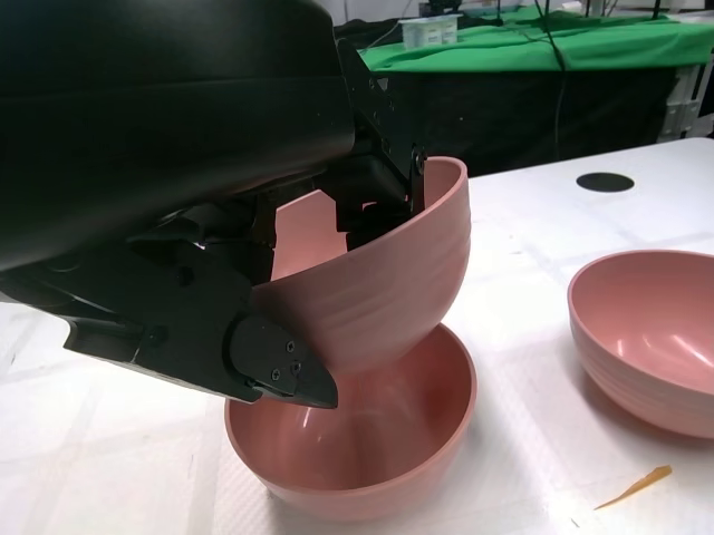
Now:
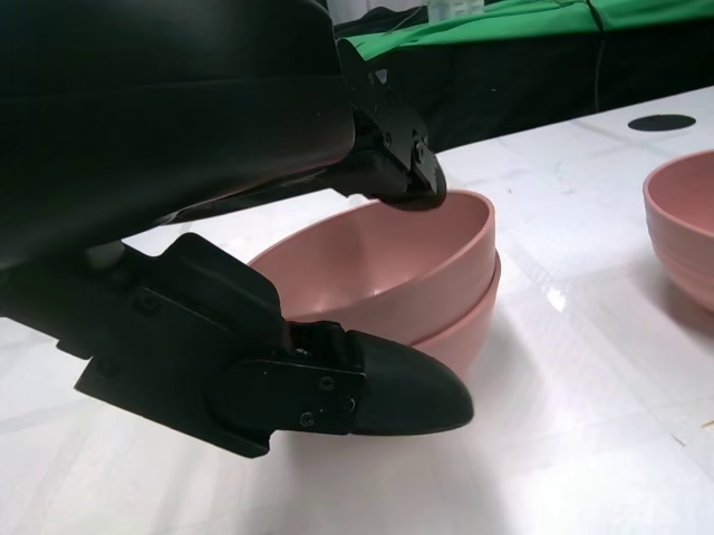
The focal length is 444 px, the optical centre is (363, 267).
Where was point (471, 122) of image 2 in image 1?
[438, 147]
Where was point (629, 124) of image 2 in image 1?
[578, 179]
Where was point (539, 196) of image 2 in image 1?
[490, 254]
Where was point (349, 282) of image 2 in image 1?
hidden
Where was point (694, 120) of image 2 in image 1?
[633, 183]
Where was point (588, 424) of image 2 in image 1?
[506, 502]
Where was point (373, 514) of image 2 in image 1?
out of view
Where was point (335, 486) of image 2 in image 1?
out of view
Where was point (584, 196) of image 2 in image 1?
[529, 259]
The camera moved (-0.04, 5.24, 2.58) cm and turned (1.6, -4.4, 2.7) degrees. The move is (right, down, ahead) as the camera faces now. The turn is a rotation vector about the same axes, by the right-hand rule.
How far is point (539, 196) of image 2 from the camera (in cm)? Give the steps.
Match in image 1: (490, 254)
Lens distortion: small
With the camera's turn undone = (490, 254) rotated by (-1.6, 4.4, -2.7) degrees = (527, 259)
Shift in y = 259 - 196 = 63 px
Pixels from centre = 259 - 267 = -8 px
Depth = (focal length * move down - pixels from centre * move ahead) / shift = (444 * 5.24 - (-8) * 2.58) / 63 = (2326.56 - (-20.64)) / 63 = 2347.2 / 63 = 37.3 cm
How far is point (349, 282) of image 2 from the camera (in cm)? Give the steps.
Match in image 1: hidden, so can't triangulate
Estimated depth ~ 25.0 cm
